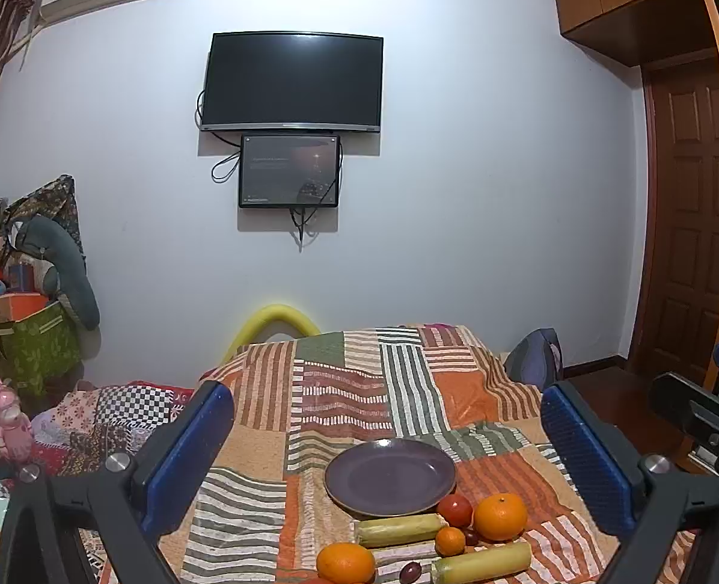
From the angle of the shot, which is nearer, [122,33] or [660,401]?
[660,401]

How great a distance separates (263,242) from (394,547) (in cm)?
129.0

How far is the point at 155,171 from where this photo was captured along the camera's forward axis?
1.31m

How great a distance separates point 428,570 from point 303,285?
1.30 metres

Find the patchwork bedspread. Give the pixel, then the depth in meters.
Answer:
[327,396], 0.691 meters

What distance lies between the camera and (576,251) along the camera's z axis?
1.78 meters

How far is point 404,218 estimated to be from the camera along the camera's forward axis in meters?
1.56

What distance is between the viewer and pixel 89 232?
1.30 m

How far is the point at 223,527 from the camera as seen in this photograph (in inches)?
15.02

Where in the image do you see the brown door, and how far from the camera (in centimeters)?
[694,227], 139.7 centimeters

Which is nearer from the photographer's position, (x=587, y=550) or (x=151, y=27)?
(x=587, y=550)

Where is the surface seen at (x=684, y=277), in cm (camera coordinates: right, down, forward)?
(183.2, -6.2, 149.3)

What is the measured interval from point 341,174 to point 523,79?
1076mm

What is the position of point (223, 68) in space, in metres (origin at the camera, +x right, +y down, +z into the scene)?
(-0.560, -0.877, 1.210)

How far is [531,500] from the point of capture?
1.351 ft

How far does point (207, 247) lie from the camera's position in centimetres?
142.8

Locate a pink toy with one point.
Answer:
[13, 423]

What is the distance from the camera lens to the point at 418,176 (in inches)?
60.26

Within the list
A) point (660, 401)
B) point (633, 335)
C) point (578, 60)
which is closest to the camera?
point (660, 401)

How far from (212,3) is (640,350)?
3046 millimetres

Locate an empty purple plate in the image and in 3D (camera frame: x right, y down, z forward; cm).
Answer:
(391,477), at (4.3, 27.9, 50.6)
